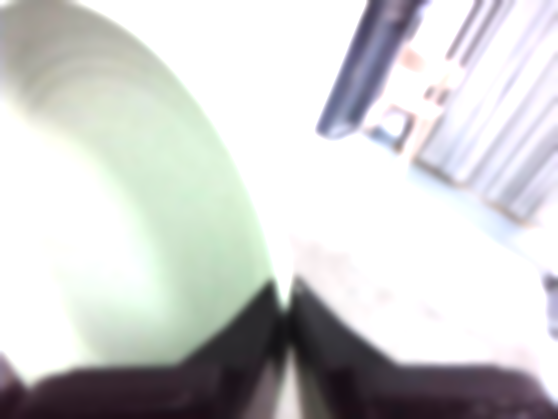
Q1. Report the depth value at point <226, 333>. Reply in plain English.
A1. Estimated at 9.2 centimetres.

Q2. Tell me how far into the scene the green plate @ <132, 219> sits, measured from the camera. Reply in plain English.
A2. That's 16.3 centimetres.

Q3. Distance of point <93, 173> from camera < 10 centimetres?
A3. nope

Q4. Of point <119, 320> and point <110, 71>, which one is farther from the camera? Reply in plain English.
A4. Point <119, 320> is more distant.

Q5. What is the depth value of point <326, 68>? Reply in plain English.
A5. About 134.9 centimetres.

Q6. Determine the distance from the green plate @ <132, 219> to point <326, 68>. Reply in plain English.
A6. Just about 129.7 centimetres.

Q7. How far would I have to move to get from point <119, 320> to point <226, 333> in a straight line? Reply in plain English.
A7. ~10.9 centimetres

